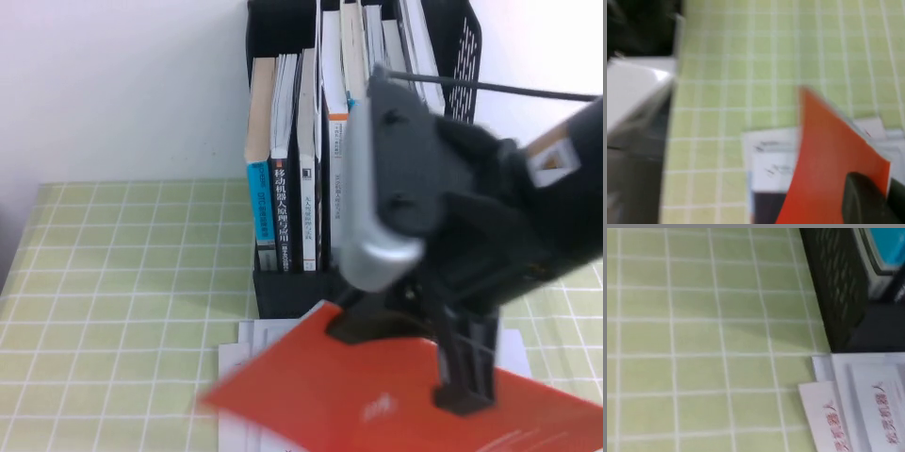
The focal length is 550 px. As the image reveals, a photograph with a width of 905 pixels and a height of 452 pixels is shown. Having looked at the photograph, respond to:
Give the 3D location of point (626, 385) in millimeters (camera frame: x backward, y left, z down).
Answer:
(-512, 114, 40)

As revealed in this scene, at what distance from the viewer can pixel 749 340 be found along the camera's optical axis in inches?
22.42

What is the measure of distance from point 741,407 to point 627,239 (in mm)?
231

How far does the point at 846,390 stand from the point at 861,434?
4.7 centimetres

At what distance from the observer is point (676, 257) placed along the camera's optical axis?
613 millimetres

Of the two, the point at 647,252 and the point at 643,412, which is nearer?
the point at 643,412

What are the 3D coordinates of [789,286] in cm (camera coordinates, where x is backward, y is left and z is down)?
(-62.6, -3.8, -6.1)

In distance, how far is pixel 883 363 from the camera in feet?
1.890

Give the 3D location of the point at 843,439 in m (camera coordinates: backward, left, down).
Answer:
(-0.525, -0.082, 0.093)

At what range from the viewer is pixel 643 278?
1.922 feet

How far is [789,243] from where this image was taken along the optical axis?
0.667 meters

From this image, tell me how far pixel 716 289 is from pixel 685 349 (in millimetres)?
86

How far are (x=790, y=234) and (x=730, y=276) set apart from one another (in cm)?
11.0

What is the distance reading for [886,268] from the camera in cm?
49.1

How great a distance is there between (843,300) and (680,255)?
0.187 m

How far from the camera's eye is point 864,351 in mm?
578

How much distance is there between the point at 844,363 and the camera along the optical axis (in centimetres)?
57.0

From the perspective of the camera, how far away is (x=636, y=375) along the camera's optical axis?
0.519 meters

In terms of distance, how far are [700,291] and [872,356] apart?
0.636 ft
